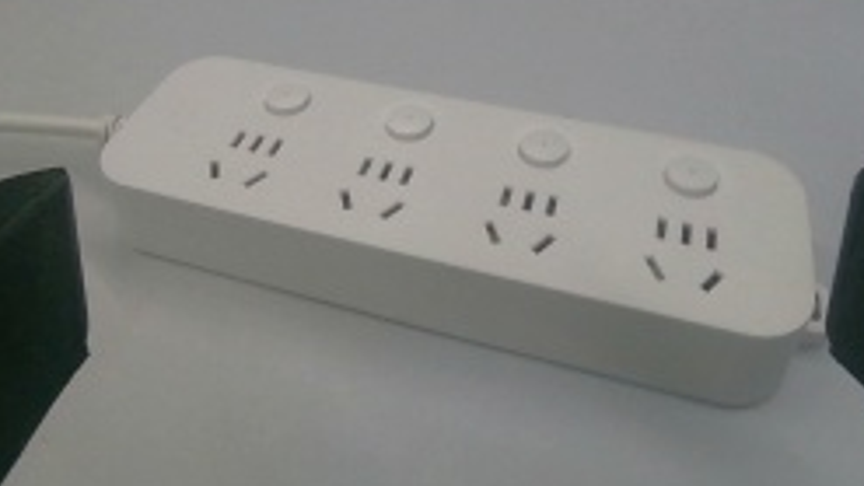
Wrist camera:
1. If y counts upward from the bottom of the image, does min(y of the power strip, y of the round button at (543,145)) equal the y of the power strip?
yes
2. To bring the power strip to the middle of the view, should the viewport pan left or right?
right
